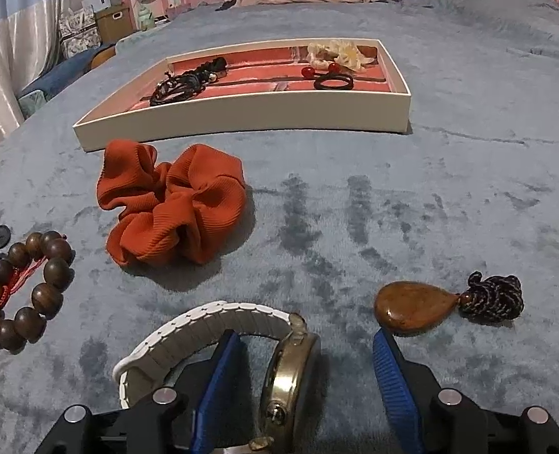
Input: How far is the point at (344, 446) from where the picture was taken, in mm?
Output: 94 mm.
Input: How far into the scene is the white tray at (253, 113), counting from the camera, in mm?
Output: 248 mm.
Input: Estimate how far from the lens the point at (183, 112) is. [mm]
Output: 253 mm.
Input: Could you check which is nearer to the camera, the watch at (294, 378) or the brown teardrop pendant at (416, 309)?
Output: The watch.
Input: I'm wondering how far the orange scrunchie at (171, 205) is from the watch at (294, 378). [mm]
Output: 91 mm.
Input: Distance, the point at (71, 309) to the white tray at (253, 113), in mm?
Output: 197 mm.
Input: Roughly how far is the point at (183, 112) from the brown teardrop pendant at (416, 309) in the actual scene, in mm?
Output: 237 mm.
